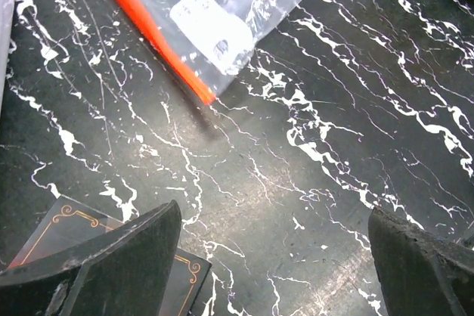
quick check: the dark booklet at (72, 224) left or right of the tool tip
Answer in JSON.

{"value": "left"}

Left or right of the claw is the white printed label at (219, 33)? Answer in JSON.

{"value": "left"}

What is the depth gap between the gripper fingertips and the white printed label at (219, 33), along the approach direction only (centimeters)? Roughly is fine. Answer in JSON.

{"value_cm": 30}

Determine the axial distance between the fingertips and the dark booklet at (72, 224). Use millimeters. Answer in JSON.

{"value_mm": 63}

